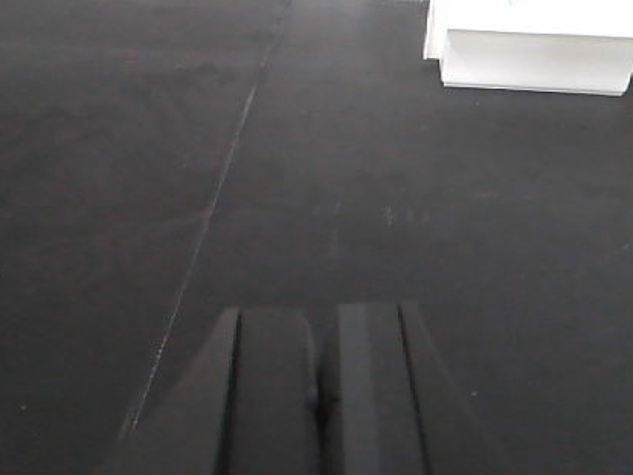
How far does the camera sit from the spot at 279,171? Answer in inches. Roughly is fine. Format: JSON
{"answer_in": 18}

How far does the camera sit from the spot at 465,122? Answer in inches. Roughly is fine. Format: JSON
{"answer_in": 20}

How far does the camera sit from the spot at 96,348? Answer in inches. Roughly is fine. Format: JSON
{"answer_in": 13}

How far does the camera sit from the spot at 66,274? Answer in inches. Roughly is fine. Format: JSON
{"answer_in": 14}

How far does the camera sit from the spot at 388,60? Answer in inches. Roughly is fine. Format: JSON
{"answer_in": 23}

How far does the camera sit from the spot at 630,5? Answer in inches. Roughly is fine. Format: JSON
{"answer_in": 19}

